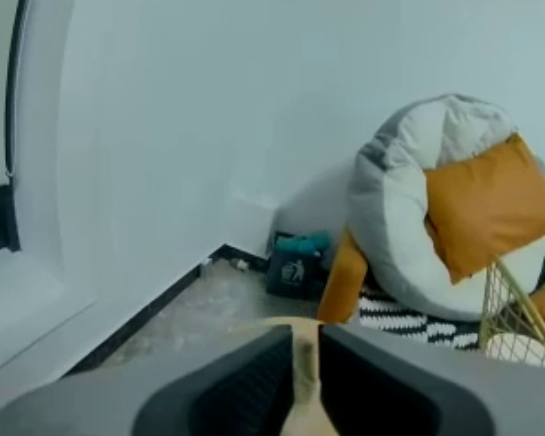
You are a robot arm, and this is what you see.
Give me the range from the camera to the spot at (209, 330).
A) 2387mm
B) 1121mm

B

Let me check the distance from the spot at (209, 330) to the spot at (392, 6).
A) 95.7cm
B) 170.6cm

B

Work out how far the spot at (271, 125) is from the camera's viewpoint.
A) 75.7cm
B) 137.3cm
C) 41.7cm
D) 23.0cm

B

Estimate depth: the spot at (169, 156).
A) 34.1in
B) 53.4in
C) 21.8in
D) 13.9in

A

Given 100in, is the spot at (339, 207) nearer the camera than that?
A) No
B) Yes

B

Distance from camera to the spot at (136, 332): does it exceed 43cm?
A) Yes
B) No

A

